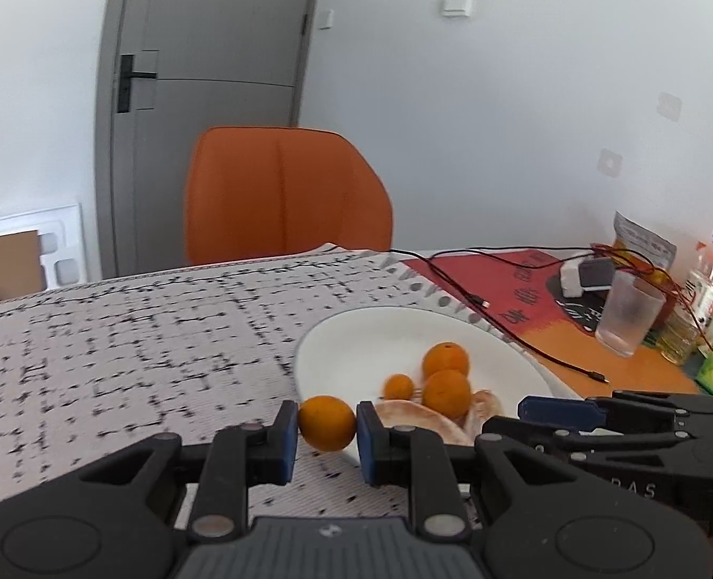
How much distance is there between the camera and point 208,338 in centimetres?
33.0

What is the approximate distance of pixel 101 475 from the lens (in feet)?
0.214

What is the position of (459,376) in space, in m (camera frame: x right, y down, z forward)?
(0.077, 0.064, 0.280)

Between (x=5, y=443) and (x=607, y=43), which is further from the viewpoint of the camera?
(x=607, y=43)

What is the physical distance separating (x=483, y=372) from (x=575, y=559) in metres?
0.302

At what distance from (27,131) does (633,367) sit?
5.987ft

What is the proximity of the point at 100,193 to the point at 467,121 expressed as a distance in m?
1.338

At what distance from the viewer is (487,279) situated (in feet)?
1.982

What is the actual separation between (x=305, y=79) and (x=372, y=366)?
1.636 meters

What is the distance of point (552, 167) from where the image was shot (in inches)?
32.49

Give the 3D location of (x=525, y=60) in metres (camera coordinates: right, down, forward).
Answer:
(0.429, -0.578, 0.804)

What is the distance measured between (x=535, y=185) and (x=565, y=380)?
639 mm

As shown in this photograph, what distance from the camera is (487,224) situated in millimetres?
1012

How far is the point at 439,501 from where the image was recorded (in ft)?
0.213

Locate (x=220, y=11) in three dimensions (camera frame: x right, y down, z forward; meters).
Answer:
(-0.519, -1.142, 1.235)

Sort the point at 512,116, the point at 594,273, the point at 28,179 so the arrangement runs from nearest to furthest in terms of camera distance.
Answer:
the point at 594,273, the point at 512,116, the point at 28,179

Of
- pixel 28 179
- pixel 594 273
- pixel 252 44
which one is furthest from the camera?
pixel 252 44

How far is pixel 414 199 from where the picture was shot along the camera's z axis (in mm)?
1216

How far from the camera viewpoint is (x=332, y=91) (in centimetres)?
144.9

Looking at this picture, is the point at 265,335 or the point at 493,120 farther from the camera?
the point at 493,120

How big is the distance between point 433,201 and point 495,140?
0.282m

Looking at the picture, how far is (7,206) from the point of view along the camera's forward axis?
1.045 meters

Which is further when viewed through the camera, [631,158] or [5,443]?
[631,158]
